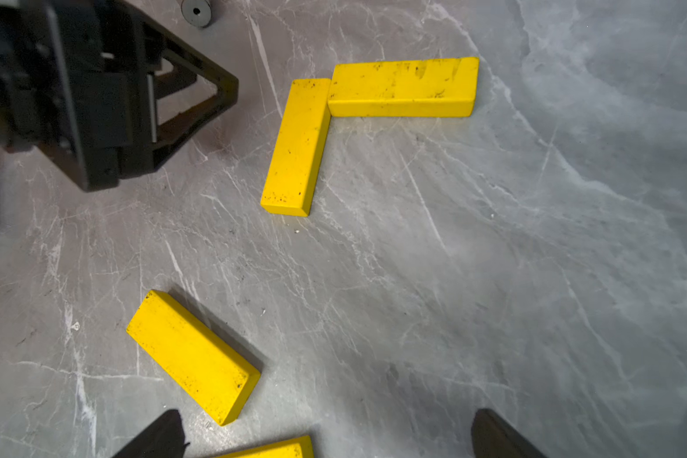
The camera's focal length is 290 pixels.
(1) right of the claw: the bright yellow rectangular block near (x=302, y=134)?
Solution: nope
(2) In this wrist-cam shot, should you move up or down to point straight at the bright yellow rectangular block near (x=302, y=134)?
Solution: up
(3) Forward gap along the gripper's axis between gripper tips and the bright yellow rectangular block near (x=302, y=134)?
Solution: ~0.144 m
